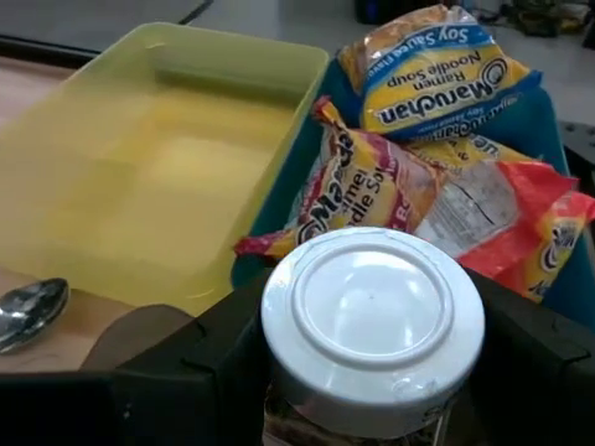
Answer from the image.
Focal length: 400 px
Which has the larger depth value, the spot at 34,279 or the spot at 288,397?
A. the spot at 34,279 B. the spot at 288,397
A. the spot at 34,279
Judging from the image, how far is the spot at 89,328 from the spot at 135,145?
A. 31.2 centimeters B. 17.9 centimeters
B. 17.9 centimeters
How far is the spot at 62,274 away from the spot at 288,397?
A. 14.7 centimeters B. 9.1 centimeters C. 23.5 centimeters D. 5.7 centimeters
C. 23.5 centimeters
Please estimate how far the spot at 34,279 lies from the spot at 376,389.
A. 29.1 centimeters B. 7.7 centimeters C. 14.9 centimeters D. 3.9 centimeters
A. 29.1 centimeters
From where this photo was taken, how far away is the spot at 89,328?
A. 56.1 centimeters B. 26.1 centimeters
B. 26.1 centimeters
Of the two, the spot at 62,274 and the spot at 376,389, which one is farther back?
A. the spot at 62,274 B. the spot at 376,389
A. the spot at 62,274
